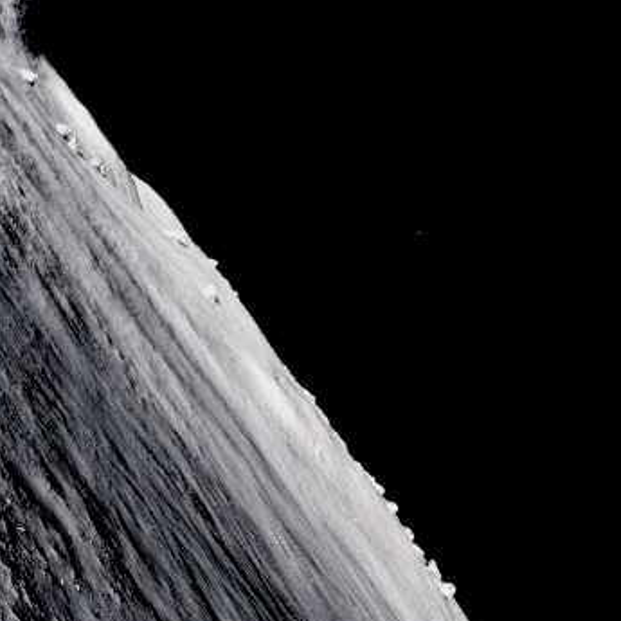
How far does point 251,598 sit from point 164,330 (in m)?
36.5

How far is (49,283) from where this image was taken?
19942mm

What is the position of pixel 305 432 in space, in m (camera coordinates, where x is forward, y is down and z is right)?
(80.75, 16.46, -1.49)

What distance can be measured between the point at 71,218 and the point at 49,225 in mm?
11793

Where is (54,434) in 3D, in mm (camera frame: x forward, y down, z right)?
(8207, 1856, -3849)

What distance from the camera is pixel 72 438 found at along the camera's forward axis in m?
9.06

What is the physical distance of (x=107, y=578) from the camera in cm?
607

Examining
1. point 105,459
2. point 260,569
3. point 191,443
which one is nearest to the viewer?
point 105,459

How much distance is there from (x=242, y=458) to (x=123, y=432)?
1002 inches

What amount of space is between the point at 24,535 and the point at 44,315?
11638mm

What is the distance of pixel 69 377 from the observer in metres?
12.8

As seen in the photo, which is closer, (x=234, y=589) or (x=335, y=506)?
(x=234, y=589)

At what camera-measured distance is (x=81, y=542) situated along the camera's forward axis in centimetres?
612

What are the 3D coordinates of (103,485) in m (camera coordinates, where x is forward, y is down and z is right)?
(8.73, 2.71, -3.27)

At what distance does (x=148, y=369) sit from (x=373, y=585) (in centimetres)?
4520

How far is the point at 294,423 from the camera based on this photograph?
7925 centimetres

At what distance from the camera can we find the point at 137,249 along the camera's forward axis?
74443mm

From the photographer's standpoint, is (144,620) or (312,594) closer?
(144,620)

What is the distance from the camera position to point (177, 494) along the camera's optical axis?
49.3 feet

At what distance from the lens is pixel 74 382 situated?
42.3ft

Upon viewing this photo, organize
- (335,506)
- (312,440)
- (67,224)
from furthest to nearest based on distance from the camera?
(312,440) > (335,506) > (67,224)

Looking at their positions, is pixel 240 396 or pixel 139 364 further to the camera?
pixel 240 396

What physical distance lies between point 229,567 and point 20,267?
10870 millimetres
